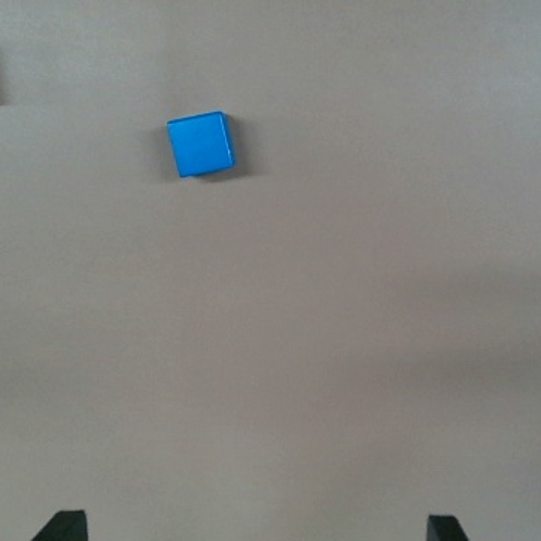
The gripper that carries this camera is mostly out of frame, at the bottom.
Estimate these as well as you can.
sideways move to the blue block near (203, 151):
Left by 0.073 m.
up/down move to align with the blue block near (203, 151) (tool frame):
Up by 0.167 m.
